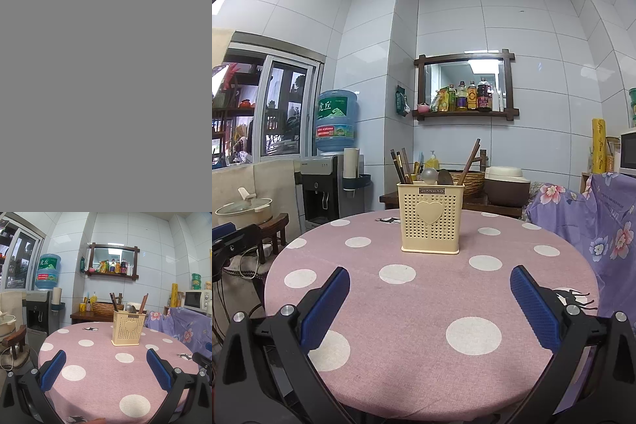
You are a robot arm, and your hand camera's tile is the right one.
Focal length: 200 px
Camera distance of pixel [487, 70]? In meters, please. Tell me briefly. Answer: Along the camera's viewing axis, pixel [487, 70] is 1.149 meters out.
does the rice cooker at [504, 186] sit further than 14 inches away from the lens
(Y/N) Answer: Y
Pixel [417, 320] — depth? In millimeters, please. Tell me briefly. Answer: Pixel [417, 320] has a depth from the camera of 243 millimeters.
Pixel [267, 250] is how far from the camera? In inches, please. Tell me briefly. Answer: From where the picture was taken, pixel [267, 250] is about 22.2 inches away.
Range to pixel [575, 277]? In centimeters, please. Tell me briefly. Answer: From the lens, pixel [575, 277] is about 30.3 centimeters away.
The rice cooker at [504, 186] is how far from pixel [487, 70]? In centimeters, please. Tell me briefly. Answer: As the crow flies, pixel [487, 70] to the rice cooker at [504, 186] is 96.9 centimeters.
